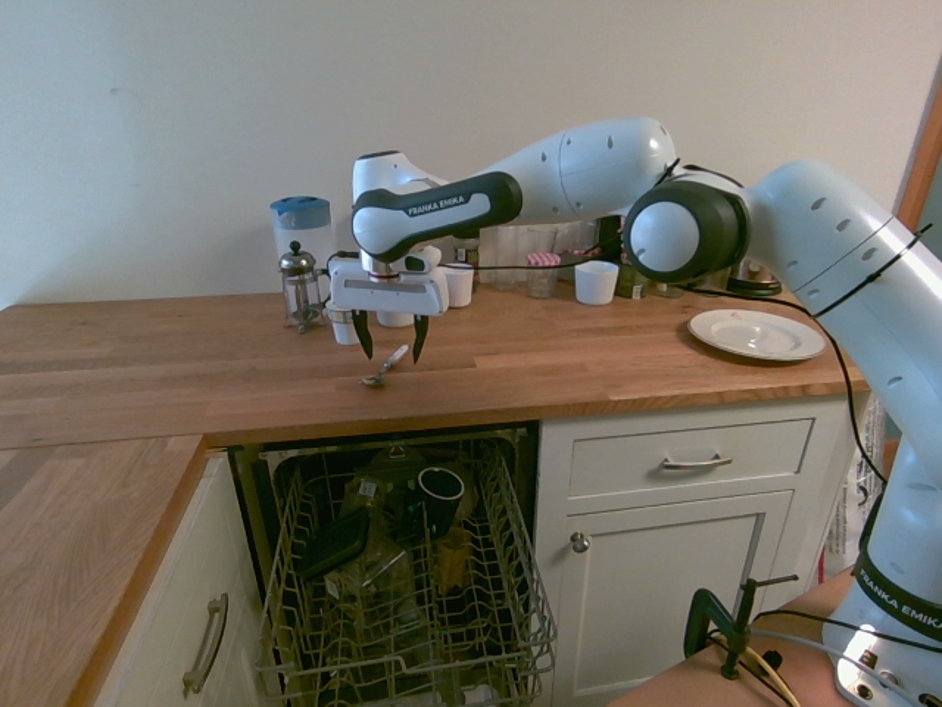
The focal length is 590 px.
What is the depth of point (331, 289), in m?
0.991
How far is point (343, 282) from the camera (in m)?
0.981
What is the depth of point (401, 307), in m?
0.975
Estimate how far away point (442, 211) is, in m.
0.730
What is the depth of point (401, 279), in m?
0.950
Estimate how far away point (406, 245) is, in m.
0.775
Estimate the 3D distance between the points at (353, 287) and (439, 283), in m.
0.150
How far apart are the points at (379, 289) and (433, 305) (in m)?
0.095
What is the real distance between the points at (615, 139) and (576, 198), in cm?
7.6
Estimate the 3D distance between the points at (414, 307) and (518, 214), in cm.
31.6
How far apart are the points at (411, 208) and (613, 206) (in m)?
0.249
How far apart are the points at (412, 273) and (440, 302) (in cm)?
6.5
